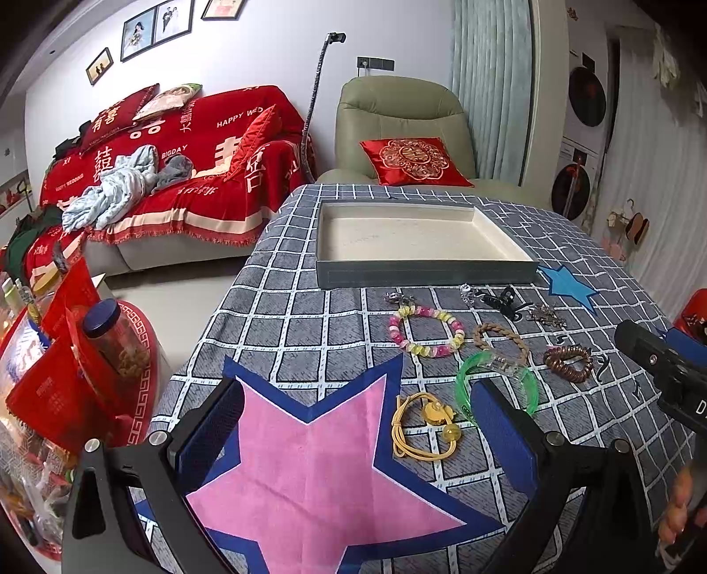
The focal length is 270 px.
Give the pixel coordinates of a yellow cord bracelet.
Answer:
(423,426)

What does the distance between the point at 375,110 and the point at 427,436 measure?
4.931 ft

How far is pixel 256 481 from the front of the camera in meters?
0.141

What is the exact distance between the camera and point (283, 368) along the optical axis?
215 millimetres

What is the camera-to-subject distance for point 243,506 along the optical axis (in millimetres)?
126

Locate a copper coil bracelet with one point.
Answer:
[570, 362]

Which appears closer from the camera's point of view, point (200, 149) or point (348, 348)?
point (348, 348)

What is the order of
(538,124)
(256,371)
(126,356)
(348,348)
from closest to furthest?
(256,371)
(348,348)
(126,356)
(538,124)

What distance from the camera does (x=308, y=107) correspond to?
1445 mm

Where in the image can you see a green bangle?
(461, 379)

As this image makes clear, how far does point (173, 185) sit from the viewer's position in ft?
3.552

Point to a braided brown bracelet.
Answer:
[501, 337]

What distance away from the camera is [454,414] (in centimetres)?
17.9

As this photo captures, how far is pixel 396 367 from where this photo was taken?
0.713 feet

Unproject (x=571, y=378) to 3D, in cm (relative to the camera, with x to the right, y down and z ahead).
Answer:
(20.4, 7.2, 19.3)

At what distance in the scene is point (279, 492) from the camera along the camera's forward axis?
137 millimetres

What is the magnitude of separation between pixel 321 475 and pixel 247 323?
0.165m

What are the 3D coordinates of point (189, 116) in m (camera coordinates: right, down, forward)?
(-1.028, -1.142, 1.151)

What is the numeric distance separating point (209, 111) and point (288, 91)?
535 millimetres

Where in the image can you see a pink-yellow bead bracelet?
(426, 329)

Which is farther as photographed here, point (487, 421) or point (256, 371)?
point (256, 371)

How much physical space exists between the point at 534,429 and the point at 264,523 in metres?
0.157

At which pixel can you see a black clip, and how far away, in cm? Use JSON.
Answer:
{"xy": [503, 300], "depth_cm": 26.9}
